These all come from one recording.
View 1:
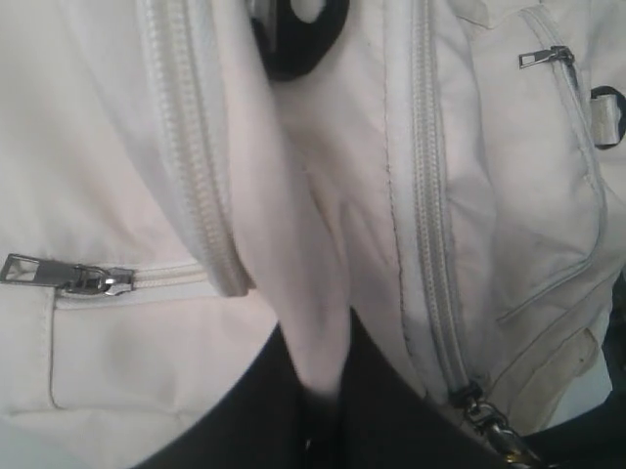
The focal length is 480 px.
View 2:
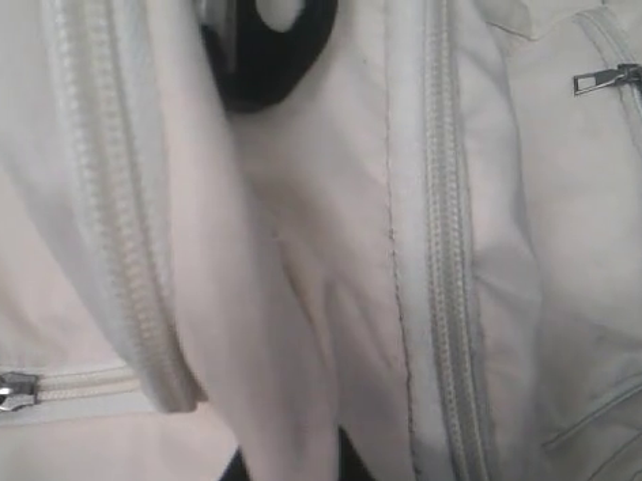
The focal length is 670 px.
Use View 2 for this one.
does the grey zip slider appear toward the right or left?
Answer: right
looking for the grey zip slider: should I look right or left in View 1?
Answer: right
